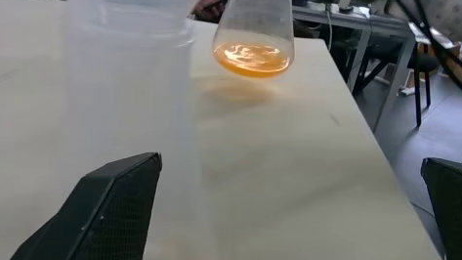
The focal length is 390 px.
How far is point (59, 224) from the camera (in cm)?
6.3
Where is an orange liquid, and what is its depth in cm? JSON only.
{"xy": [248, 60], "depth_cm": 43.6}
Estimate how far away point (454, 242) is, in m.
0.085
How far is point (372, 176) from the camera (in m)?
0.326
